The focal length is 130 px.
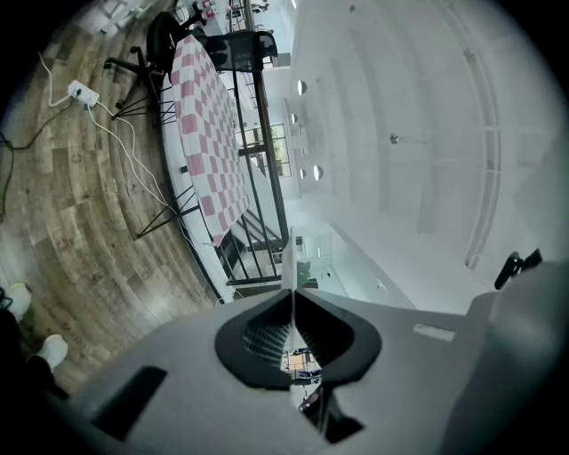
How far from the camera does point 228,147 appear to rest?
0.826 metres

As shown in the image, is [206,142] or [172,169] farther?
[172,169]

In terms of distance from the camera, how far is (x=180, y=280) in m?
1.094

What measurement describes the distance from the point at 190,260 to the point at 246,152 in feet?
4.329

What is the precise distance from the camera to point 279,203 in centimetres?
133.1

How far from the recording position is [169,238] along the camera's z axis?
1.062 metres

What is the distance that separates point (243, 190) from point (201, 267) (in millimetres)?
1105

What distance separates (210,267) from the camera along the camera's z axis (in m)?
1.521

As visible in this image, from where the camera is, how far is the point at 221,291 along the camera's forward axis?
1.646 m

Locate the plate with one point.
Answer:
(289, 258)

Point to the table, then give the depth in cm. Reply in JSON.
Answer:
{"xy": [201, 116], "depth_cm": 48.5}

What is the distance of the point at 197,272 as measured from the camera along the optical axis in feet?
4.581

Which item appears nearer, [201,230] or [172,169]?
[172,169]

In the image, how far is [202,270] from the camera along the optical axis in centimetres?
146.1

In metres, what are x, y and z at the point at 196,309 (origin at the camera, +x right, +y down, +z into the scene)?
(-1.002, 0.933, 1.191)

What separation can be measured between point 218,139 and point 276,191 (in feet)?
2.323

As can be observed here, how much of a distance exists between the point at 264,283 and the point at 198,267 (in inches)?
34.31

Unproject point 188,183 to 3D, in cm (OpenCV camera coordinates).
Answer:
(-108.5, -47.1, 124.7)

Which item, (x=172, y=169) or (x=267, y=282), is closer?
(x=172, y=169)
